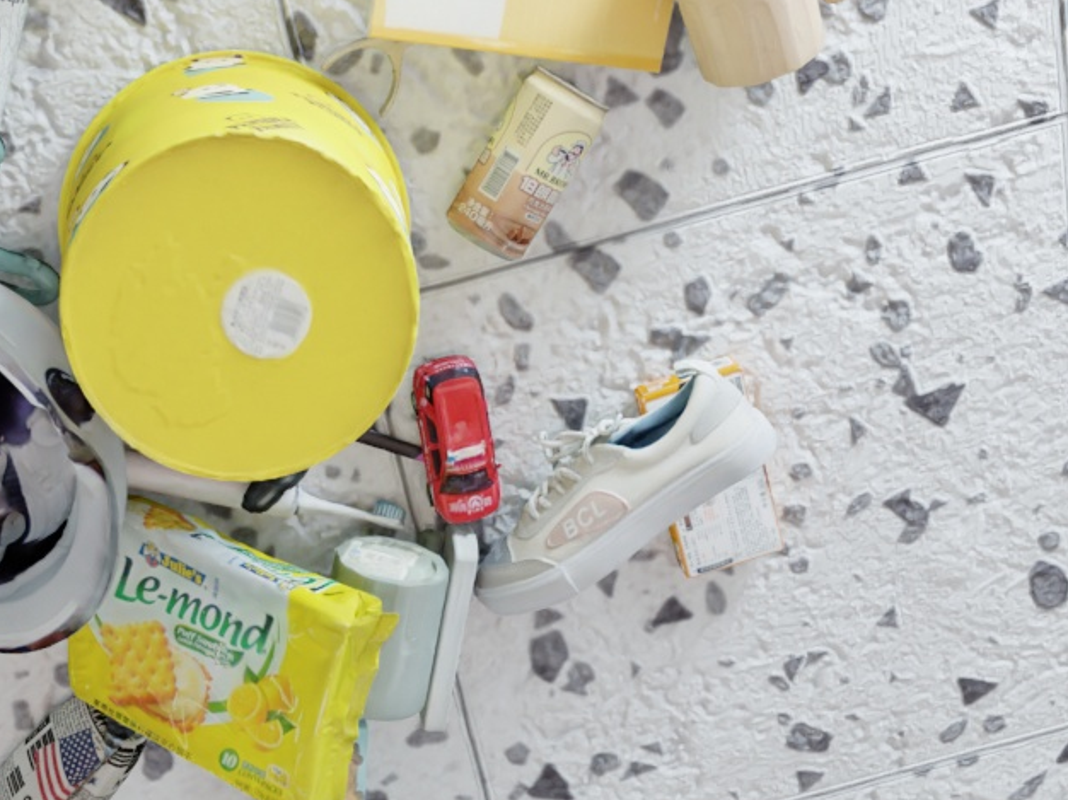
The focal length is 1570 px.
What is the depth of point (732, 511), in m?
1.11
